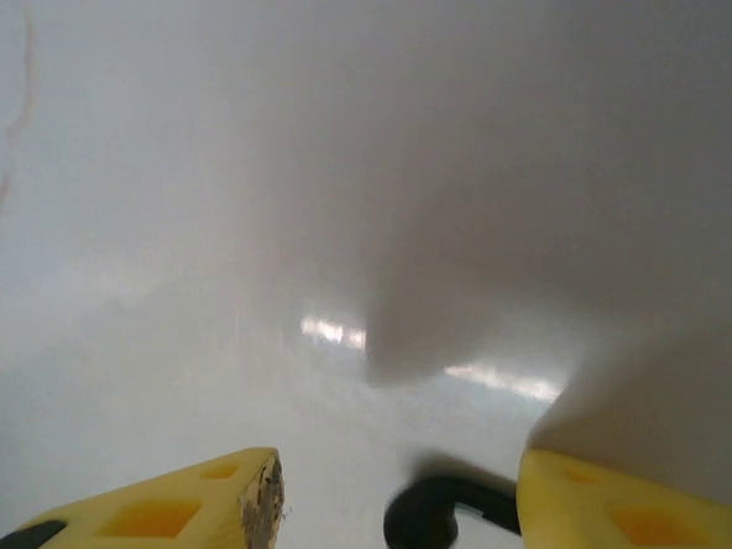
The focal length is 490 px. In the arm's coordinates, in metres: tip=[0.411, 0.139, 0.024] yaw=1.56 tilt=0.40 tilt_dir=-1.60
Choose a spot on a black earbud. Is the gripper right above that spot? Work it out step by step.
Black earbud: at (427, 521)
Where the gripper would land: (417, 439)
Offset right in the image ≈ 0.006 m
Offset up in the image ≈ -0.013 m
Image right, in the arm's axes = (cos(yaw), sin(yaw)) = (cos(1.56), sin(1.56)) = (0.011, 1.000)
Image up, in the arm's axes = (-sin(yaw), cos(yaw)) = (-1.000, 0.011)
Move = offset right · image right + offset up · image up = 0.006 · (0.011, 1.000) + (-0.013) · (-1.000, 0.011) = (0.013, 0.006) m
Target = tip + move = (0.411, 0.139) + (0.013, 0.006) = (0.424, 0.145) m
Length of the move = √(0.013² + 0.006²) = 0.014 m
Lined up (within 0.02 m)? 0.014 < 0.02, so yes
